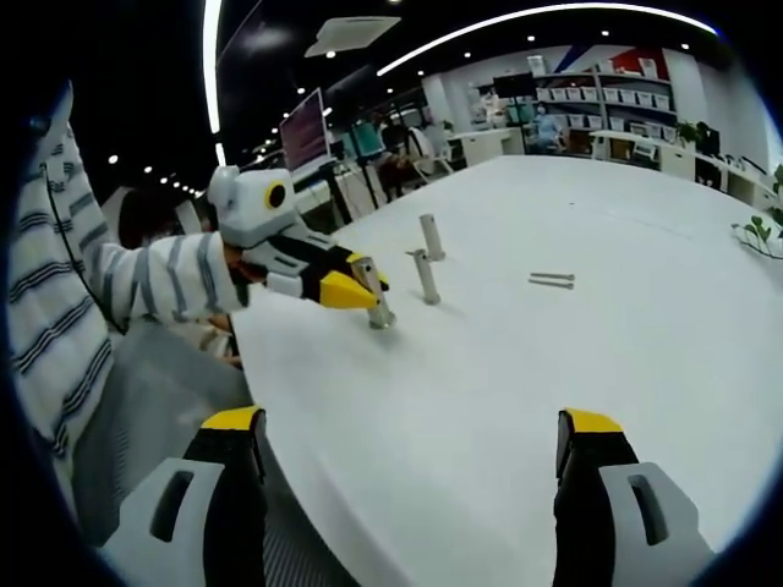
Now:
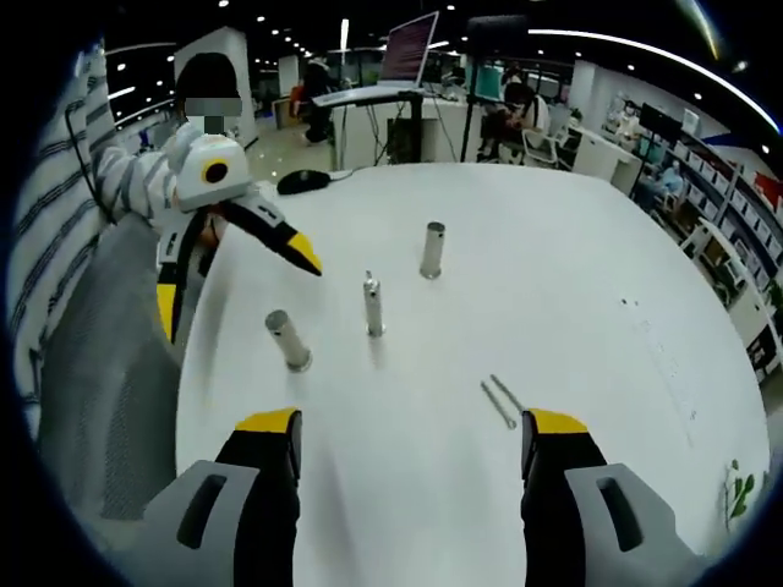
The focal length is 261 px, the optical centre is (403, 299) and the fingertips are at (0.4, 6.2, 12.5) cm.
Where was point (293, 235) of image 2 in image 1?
[348, 254]
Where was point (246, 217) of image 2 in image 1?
[297, 248]
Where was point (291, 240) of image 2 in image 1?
[349, 258]
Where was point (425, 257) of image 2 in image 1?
[428, 244]
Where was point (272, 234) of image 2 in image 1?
[328, 257]
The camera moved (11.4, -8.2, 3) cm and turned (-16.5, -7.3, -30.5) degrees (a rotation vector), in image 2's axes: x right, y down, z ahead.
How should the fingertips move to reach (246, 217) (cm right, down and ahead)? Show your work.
Match in image 1: (297, 248)
Lens distortion: too large to triangulate
Estimated depth ≈ 22.0 cm
Right of the camera ≈ -15.9 cm
Down from the camera ≈ -8.4 cm
From the fingertips = (right, down, depth) − fingertips = (-15.9, -8.4, 22.0) − (0.4, 6.2, 12.5) = (-16.3, -14.6, 9.5) cm
Would closing now pinch that exact spot? no
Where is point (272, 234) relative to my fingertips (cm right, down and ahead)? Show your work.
Match in image 1: (328, 257)
Lens distortion: too large to triangulate
Estimated depth ≈ 22.8 cm
Right of the camera ≈ -12.9 cm
Down from the camera ≈ -6.5 cm
From the fingertips = (right, down, depth) − fingertips = (-12.9, -6.5, 22.8) − (0.4, 6.2, 12.5) = (-13.3, -12.7, 10.3) cm
Would closing now pinch that exact spot? no
